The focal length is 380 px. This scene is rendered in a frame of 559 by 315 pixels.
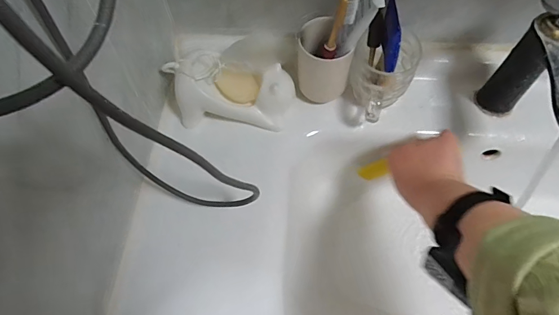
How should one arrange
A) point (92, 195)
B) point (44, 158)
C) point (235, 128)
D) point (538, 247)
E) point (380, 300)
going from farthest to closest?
point (380, 300) → point (235, 128) → point (92, 195) → point (44, 158) → point (538, 247)

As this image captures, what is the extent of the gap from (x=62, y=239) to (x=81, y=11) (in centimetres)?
19.8

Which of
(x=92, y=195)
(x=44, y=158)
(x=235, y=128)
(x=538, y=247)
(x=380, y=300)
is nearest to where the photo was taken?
(x=538, y=247)

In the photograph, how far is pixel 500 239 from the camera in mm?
273

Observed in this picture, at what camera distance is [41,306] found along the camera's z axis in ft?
1.03

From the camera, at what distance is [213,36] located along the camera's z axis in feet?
1.82

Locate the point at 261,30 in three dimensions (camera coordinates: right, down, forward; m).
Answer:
(-0.026, -0.177, 0.534)

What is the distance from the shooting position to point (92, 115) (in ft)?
1.19

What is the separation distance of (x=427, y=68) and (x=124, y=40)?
1.270 feet

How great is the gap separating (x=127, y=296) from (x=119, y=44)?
271 millimetres

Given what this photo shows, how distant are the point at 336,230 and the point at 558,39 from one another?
36.9cm

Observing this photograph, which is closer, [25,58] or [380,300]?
[25,58]

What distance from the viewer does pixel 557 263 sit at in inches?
9.33

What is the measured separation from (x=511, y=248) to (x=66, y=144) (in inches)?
14.04

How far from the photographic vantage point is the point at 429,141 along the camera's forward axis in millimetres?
448

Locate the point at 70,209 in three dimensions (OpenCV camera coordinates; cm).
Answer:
(-18.8, 4.6, 34.3)

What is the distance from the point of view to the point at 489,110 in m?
0.53

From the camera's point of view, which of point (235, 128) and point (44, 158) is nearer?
point (44, 158)

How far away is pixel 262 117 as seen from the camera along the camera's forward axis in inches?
20.20

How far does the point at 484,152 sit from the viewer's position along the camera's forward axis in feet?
1.78

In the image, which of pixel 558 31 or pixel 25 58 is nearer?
pixel 25 58

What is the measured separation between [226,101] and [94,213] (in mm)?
209

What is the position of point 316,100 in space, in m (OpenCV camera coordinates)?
(0.051, -0.078, 0.523)
